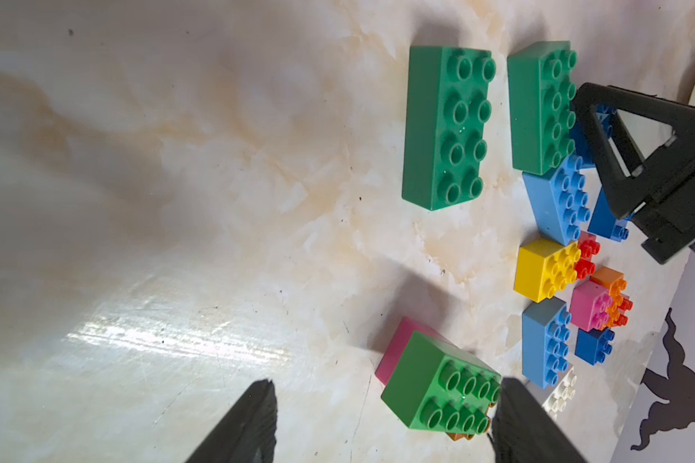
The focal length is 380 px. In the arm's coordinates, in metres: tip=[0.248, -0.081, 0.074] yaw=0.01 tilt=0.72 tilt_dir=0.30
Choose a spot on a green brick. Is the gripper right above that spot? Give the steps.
Green brick: at (440, 392)
Where the gripper would land: (274, 297)
Gap right in the picture ≈ 0.056 m
Gap up in the picture ≈ -0.048 m
Picture right, in the arm's axes = (cos(yaw), sin(yaw)) = (cos(0.01), sin(0.01)) = (1.000, 0.010)
Picture up, in the arm's axes = (-sin(yaw), cos(yaw)) = (-0.010, 1.000)
Move = gap right * picture right + gap up * picture up = 0.056 * (1.000, 0.010) + (-0.048) * (-0.010, 1.000) = (0.056, -0.047) m
Target = tip + move = (0.248, -0.081) + (0.056, -0.047) = (0.304, -0.128) m
Length of the move = sqrt(0.056^2 + (-0.047)^2) = 0.073 m
Lined up (within 0.02 m)? 0.073 >= 0.02, so no
